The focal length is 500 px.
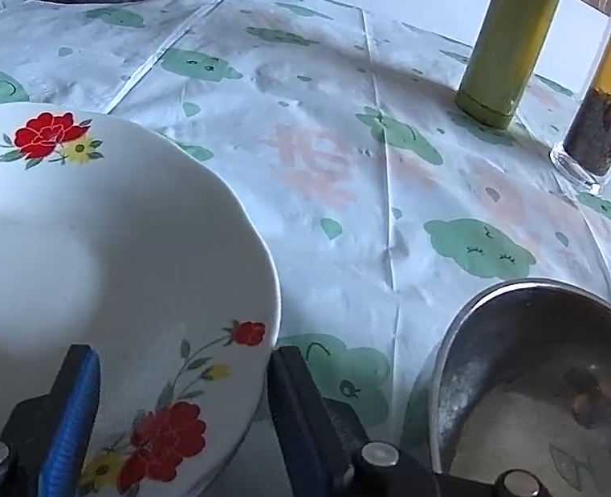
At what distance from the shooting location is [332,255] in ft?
0.735

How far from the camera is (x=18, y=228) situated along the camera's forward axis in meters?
0.158

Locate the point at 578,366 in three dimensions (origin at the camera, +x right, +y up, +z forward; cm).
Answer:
(10.1, -4.1, 15.5)

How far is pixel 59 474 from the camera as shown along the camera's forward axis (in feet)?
0.228

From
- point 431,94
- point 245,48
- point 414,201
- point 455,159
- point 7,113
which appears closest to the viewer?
point 7,113

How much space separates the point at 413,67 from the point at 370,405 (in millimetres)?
393

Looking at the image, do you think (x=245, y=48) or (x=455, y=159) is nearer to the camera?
(x=455, y=159)

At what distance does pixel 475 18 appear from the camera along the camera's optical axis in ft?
5.203

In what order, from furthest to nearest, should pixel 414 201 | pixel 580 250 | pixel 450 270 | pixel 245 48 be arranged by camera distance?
pixel 245 48
pixel 580 250
pixel 414 201
pixel 450 270

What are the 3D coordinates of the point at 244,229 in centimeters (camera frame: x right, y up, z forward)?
(-1.9, 0.6, 15.0)

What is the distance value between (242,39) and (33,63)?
0.184 meters

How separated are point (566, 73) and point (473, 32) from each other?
0.428 metres

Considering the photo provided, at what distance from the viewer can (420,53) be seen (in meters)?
0.525

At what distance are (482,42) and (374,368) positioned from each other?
1.113ft

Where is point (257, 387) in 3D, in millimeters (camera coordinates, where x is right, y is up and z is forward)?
(-10, -32, 112)

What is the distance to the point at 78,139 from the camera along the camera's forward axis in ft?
0.569

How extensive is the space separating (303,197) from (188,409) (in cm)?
15.5

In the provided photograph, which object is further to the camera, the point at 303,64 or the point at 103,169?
the point at 303,64

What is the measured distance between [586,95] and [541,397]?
33.2 centimetres

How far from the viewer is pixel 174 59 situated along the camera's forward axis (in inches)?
13.25

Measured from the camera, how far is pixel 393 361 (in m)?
0.189

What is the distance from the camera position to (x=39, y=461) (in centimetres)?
6.7

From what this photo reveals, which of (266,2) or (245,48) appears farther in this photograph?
(266,2)
